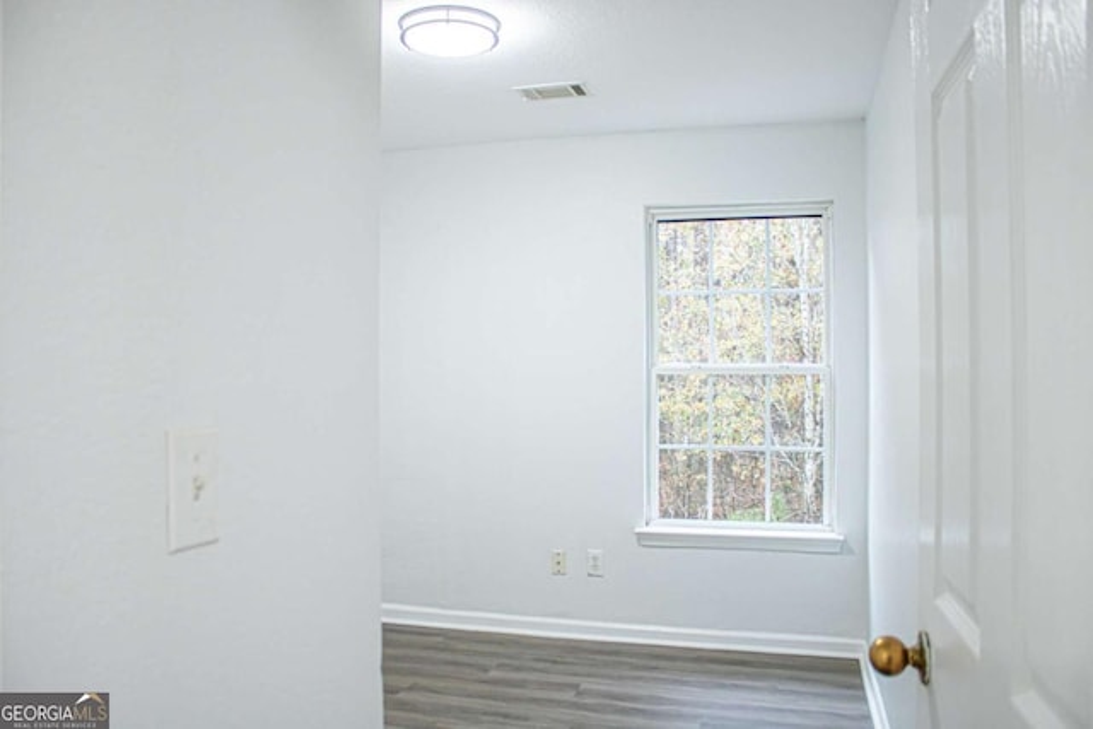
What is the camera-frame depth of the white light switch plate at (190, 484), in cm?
99.5
